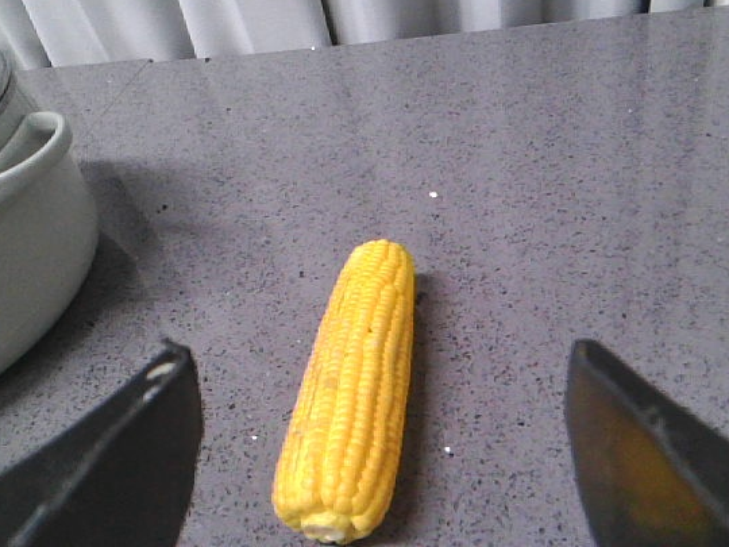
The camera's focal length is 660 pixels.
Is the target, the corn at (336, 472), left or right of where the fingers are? Left.
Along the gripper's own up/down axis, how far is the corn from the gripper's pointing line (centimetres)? 11.7 centimetres down.
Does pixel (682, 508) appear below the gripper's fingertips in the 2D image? Yes.
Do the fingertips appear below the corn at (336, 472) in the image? No.
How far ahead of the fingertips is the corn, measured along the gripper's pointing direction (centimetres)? 11.0 centimetres.
